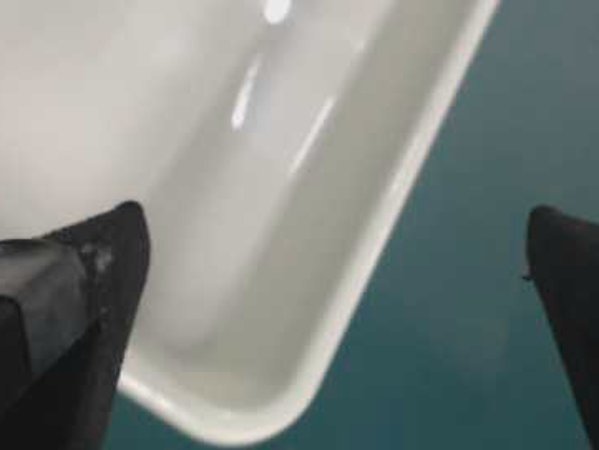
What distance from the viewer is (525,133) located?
447 millimetres

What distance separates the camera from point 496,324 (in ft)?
1.366

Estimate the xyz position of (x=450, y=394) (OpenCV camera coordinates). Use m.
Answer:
(0.057, 0.064, 0.397)

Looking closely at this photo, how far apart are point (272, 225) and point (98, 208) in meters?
0.064

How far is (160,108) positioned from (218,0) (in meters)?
0.049

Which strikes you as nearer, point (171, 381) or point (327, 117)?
point (171, 381)

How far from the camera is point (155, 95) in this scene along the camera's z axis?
35.8cm

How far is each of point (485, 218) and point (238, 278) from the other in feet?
0.386

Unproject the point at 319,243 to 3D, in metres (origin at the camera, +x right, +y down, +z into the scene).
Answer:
(0.007, 0.006, 0.374)

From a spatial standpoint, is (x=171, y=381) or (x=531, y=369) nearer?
(x=171, y=381)

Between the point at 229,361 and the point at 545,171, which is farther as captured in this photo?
the point at 545,171

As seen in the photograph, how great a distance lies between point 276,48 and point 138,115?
2.49 inches

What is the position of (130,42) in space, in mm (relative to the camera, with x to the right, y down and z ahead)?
(-57, -62, 357)

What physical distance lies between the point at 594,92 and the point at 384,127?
137 millimetres

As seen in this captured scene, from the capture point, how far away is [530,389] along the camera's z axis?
419 millimetres

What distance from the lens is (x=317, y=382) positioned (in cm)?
34.0

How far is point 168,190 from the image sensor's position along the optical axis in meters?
0.354

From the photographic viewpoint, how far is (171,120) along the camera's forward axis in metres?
0.359

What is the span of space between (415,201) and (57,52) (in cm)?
14.6

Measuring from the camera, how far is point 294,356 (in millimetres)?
343

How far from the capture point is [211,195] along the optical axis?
362 mm
